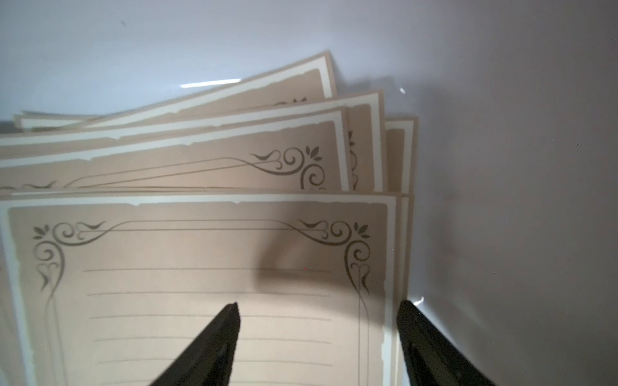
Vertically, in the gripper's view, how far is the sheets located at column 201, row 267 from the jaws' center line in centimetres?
0.9 cm up
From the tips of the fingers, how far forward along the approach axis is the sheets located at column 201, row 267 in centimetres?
1.7 cm
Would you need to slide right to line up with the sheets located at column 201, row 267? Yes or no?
No
